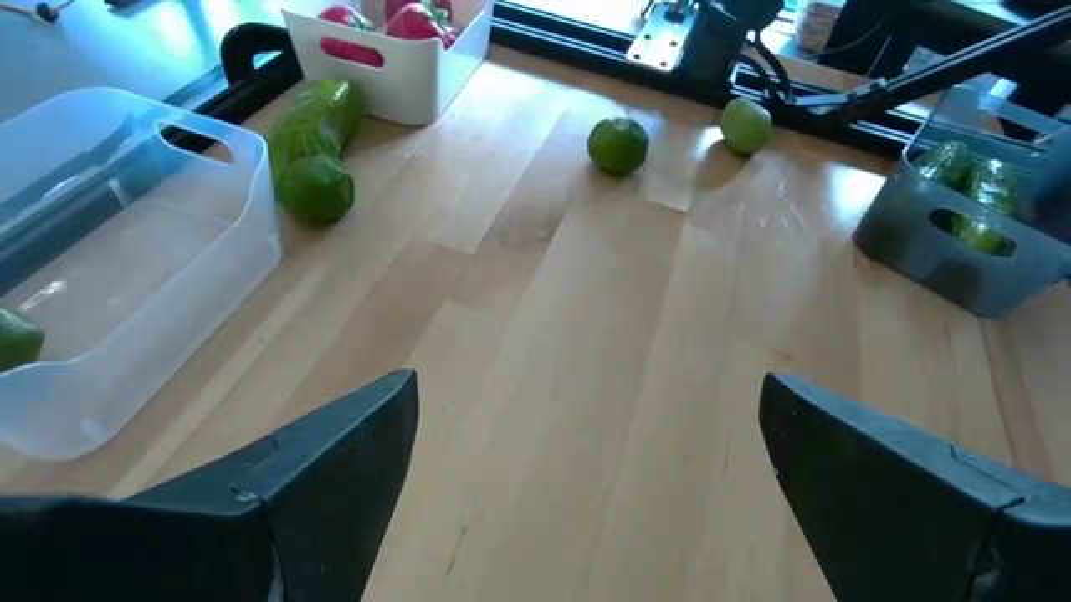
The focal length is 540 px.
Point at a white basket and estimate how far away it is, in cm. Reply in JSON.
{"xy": [410, 86], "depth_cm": 46.1}
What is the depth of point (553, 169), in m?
0.473
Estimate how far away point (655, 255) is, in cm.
42.0
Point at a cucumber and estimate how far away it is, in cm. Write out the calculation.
Position in the image: (942, 164)
Edges: (924, 152), (969, 170)
Apparent span = √((969 − 924)² + (170 − 152)²) = 48 px
Physical span ≈ 4.6 cm
Depth = focal length × physical span / apparent span = 540 × 4.6 / 48 = 51.8 cm
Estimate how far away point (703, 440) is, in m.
0.325
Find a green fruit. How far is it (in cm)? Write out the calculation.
Position in the image: (620, 141)
Edges: (588, 138), (646, 153)
Apparent span = √((646 − 588)² + (153 − 138)²) = 60 px
Physical span ≈ 5.2 cm
Depth = focal length × physical span / apparent span = 540 × 5.2 / 60 = 46.8 cm
